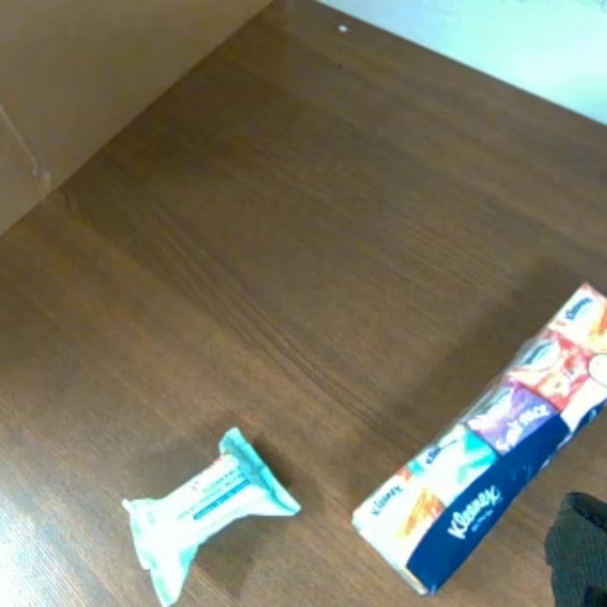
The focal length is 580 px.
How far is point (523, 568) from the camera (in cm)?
43.2
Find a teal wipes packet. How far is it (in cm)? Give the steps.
Position in the image: (233, 491)
Edge pixels: (141, 557), (266, 465)
Apparent size = sqrt((266 - 141)**2 + (557 - 465)**2) = 155 px
Real size ~ 11.5 cm
Depth = focal length * real size / apparent size = 580 * 11.5 / 155 = 43.0 cm
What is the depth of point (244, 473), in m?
0.444
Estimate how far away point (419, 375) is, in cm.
50.9
